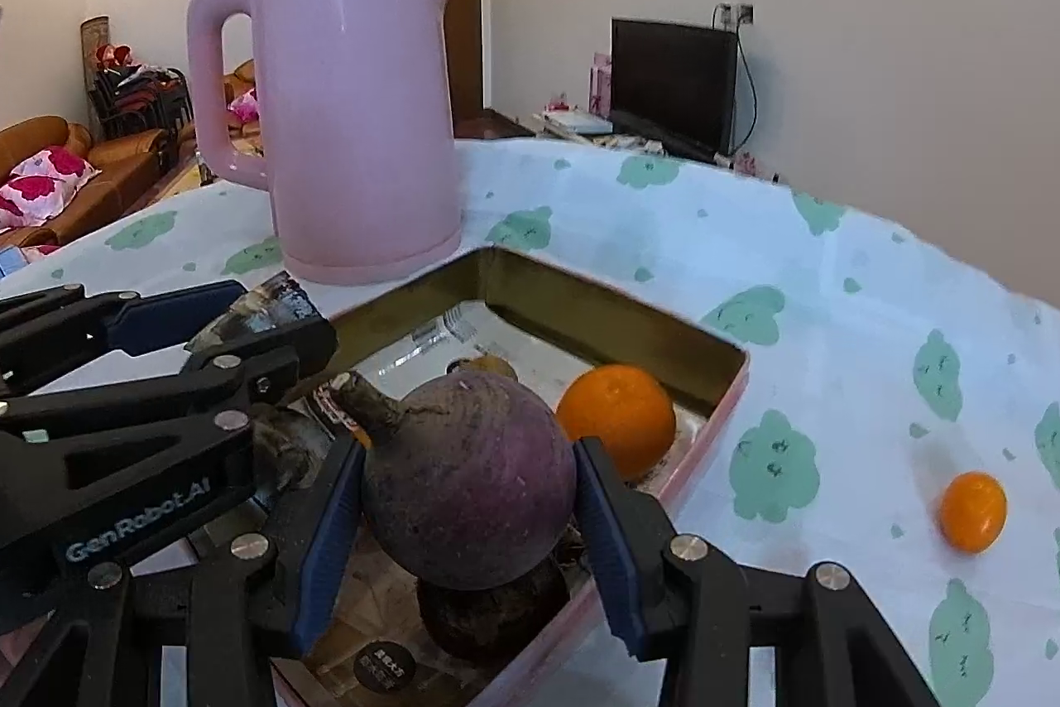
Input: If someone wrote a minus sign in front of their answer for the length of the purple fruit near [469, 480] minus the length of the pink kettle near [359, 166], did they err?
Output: No.
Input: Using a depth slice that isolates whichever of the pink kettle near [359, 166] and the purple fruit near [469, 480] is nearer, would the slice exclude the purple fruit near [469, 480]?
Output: No.
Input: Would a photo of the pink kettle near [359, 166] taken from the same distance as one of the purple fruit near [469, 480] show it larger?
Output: Yes.
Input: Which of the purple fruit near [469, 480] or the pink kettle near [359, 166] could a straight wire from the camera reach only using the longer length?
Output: The pink kettle.
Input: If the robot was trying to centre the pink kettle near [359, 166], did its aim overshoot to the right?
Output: Yes.
